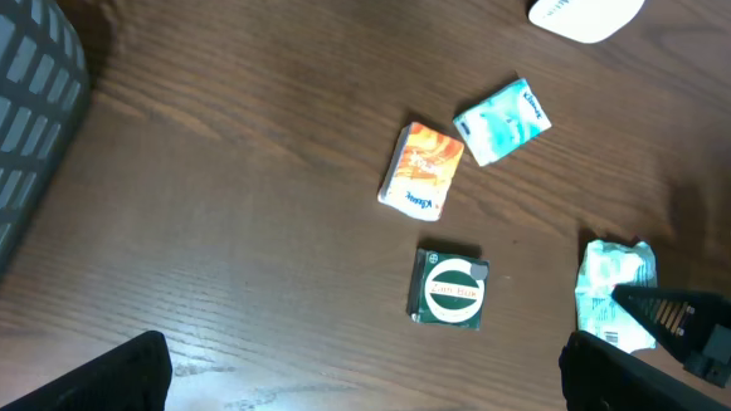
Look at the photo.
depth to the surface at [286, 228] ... 13.8 inches
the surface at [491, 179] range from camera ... 15.6 inches
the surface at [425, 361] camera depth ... 14.7 inches
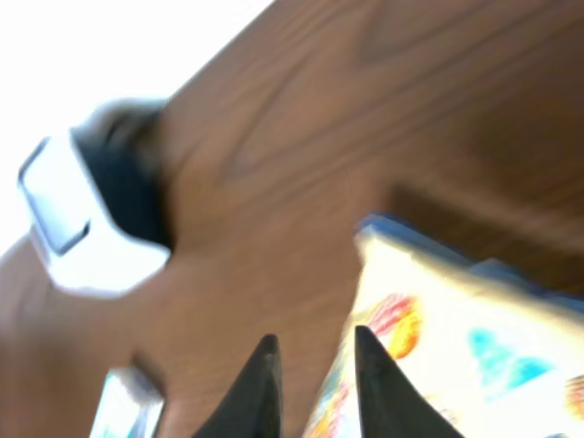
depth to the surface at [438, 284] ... 6.3 inches
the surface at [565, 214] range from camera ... 6.7 inches
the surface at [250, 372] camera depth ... 2.8 inches
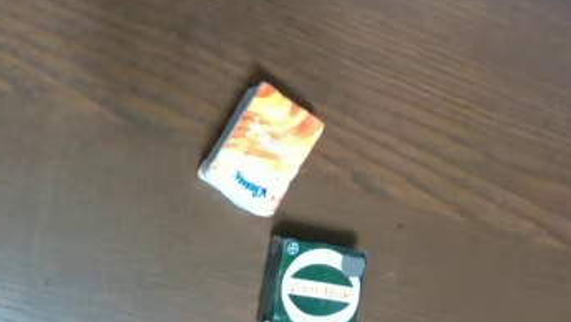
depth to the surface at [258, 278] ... 14.7 inches
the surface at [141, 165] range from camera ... 13.7 inches
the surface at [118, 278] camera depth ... 13.3 inches
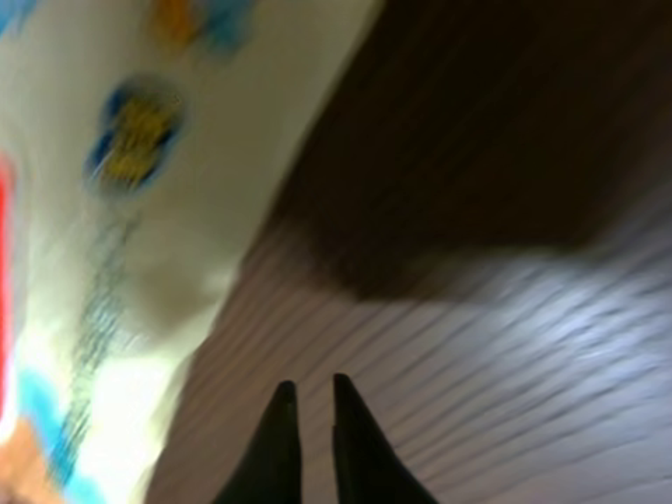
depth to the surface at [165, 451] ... 6.7 inches
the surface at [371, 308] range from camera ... 4.5 inches
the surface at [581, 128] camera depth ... 3.4 inches
